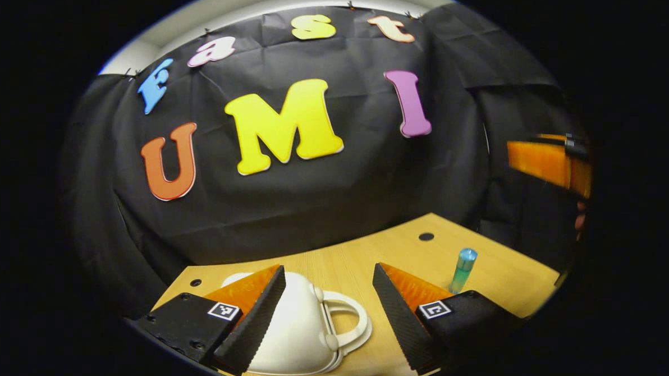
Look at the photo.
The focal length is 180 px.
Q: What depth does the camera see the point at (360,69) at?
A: about 50.7 centimetres
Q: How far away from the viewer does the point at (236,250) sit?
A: about 55.1 centimetres
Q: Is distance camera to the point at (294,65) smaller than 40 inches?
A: yes
